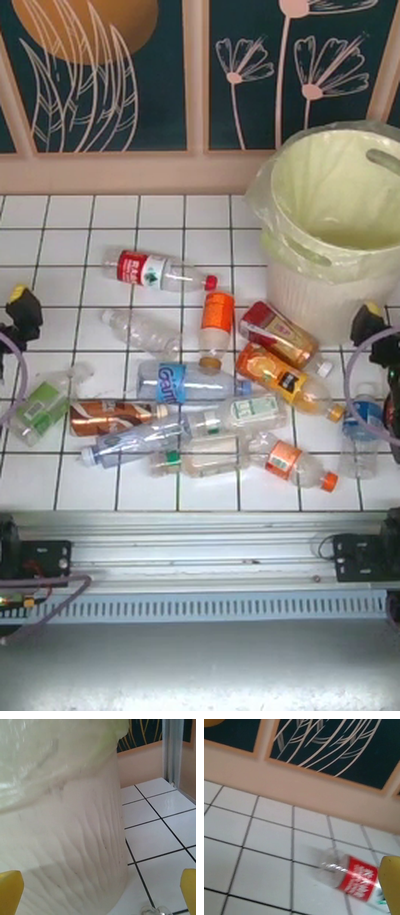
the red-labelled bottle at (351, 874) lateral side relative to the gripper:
Right.
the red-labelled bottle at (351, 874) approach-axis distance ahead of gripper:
17.3 centimetres.
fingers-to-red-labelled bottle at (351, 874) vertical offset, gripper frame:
20.2 centimetres down.
